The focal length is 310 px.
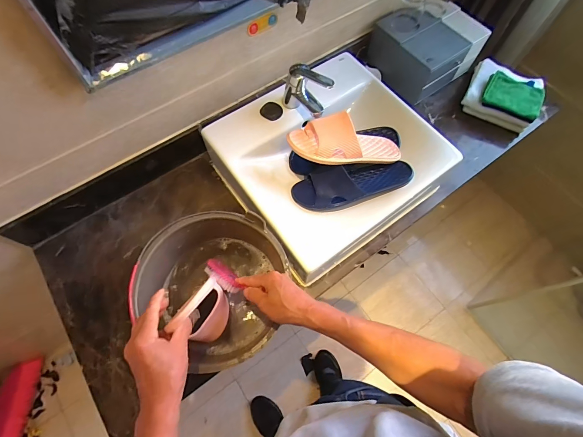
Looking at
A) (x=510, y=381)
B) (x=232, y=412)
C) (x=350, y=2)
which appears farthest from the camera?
(x=232, y=412)

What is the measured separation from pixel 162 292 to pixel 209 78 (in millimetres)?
489

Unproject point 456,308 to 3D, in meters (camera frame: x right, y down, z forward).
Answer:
(0.696, 0.381, 1.300)

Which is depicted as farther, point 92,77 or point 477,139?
point 477,139

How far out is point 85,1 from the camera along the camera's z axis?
426mm

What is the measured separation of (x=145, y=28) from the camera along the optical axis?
0.508 metres

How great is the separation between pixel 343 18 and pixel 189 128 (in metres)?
0.493

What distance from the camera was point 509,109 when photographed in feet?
2.513

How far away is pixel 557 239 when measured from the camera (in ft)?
4.350

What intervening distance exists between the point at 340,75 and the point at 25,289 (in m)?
1.395

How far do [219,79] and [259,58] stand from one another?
10.5 centimetres

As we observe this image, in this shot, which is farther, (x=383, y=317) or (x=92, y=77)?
(x=383, y=317)

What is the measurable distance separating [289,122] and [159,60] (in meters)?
0.291

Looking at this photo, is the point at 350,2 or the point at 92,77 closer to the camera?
the point at 92,77

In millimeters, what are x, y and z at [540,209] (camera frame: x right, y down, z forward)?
(1050, -38, 1301)

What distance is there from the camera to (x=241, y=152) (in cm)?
70.1

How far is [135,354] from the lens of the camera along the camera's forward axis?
0.404 m

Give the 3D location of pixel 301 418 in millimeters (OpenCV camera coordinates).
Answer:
(14, 284, 438)

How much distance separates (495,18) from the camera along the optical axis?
86.1 cm

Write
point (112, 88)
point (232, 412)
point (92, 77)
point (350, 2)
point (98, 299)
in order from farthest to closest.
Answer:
point (232, 412), point (350, 2), point (98, 299), point (112, 88), point (92, 77)

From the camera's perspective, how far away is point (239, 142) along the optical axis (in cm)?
70.6

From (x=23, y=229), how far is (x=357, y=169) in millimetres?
791

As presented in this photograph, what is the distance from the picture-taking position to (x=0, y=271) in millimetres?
1130
